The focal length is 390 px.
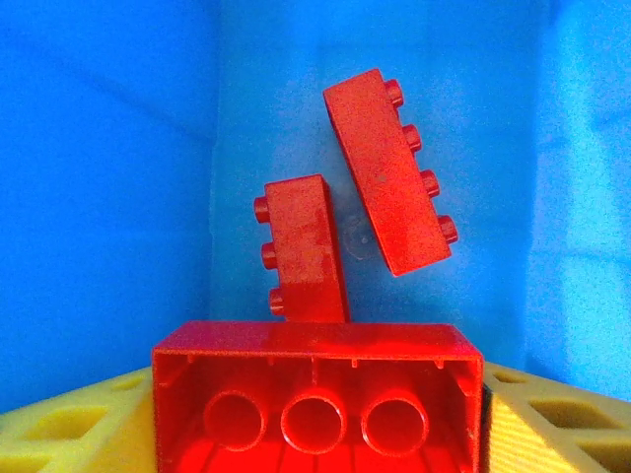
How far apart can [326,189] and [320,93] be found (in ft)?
0.154

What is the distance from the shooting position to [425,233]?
0.118 m

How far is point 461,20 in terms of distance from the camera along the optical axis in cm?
14.9

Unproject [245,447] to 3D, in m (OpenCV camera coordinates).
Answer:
(-0.013, 0.042, 0.076)

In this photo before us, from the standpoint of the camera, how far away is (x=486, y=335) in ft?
0.481

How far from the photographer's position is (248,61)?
0.159 meters

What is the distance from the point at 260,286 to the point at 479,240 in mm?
87

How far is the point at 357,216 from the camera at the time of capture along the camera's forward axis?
15.1 cm

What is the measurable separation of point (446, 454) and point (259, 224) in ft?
0.341

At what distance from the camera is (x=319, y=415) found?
0.263 feet

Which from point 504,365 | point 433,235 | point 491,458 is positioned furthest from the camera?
point 504,365

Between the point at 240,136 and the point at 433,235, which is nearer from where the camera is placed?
the point at 433,235

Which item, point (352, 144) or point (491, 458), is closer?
point (491, 458)

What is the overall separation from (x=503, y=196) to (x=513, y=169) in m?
0.011

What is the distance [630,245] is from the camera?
10.2 cm

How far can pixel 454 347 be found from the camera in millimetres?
76

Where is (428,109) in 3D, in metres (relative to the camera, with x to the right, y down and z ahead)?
(0.046, -0.050, 0.151)
